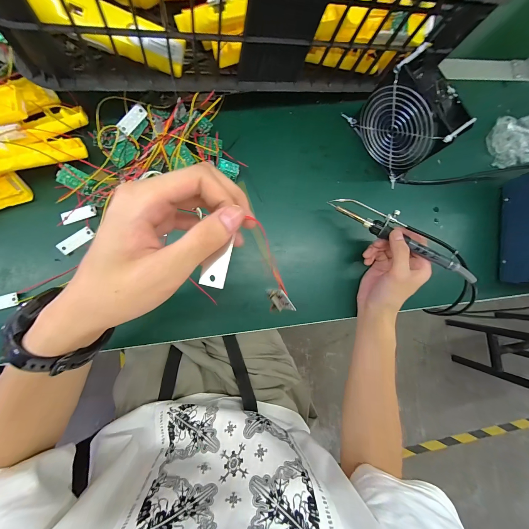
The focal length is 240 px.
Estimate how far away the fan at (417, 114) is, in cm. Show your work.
Edge pixels: (365, 149), (449, 83)
Actual size ~ 15.0 cm
Size in pixels = sqrt((449 - 365)**2 + (149 - 83)**2) = 107 px
Distance = focal length * actual size / size in pixels = 240 * 15.0 / 107 = 33.6 cm
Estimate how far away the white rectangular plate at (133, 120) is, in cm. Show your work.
Edge pixels: (144, 107), (120, 132)
Actual size ~ 4.6 cm
Size in pixels = sqrt((144 - 120)**2 + (132 - 107)**2) = 35 px
Distance = focal length * actual size / size in pixels = 240 * 4.6 / 35 = 31.5 cm
